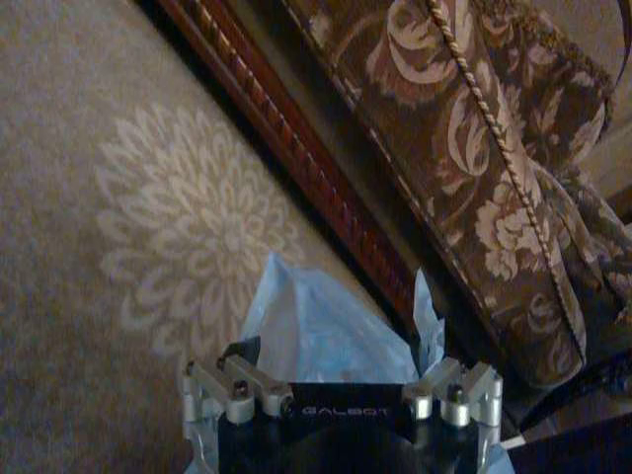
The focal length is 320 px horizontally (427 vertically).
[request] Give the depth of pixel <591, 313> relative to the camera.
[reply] Pixel <591, 313> sits about 97 cm away.
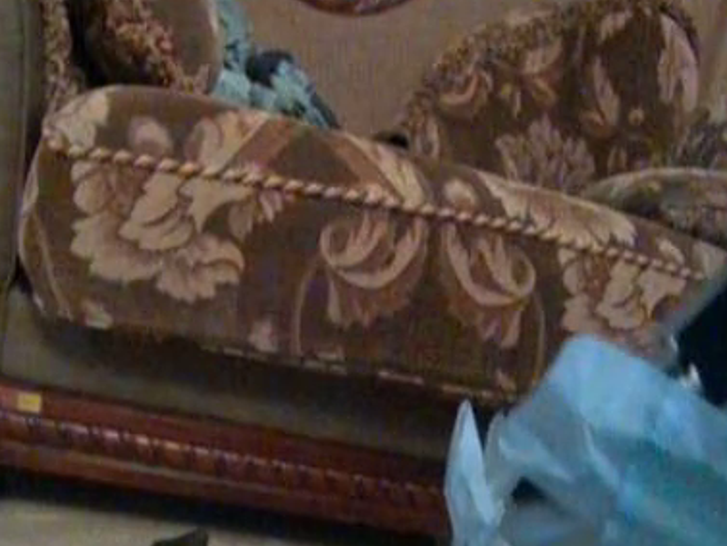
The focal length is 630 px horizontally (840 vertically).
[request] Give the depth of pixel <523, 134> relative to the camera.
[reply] Pixel <523, 134> sits about 148 cm away.
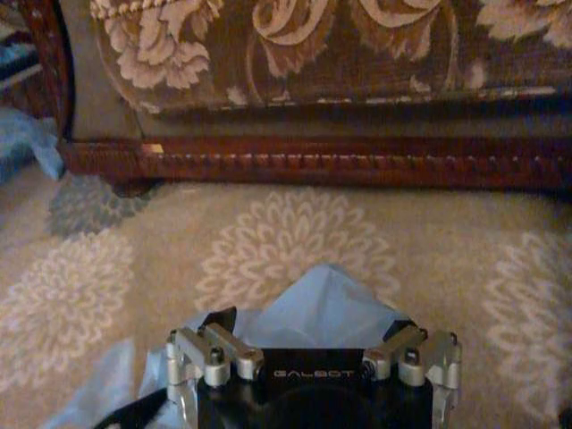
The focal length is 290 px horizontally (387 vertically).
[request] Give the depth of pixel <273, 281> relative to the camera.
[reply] Pixel <273, 281> sits about 65 cm away.
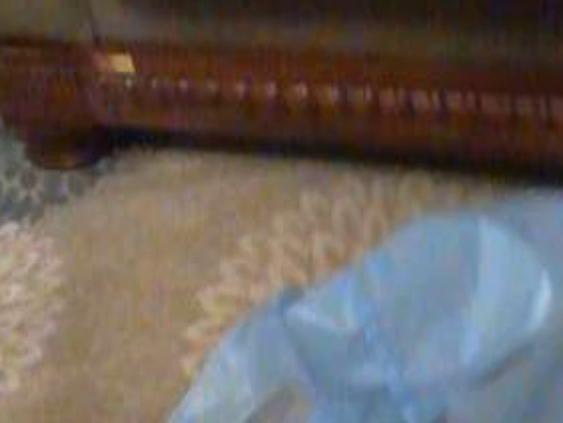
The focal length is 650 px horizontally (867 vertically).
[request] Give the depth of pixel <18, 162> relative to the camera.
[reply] Pixel <18, 162> sits about 108 cm away.
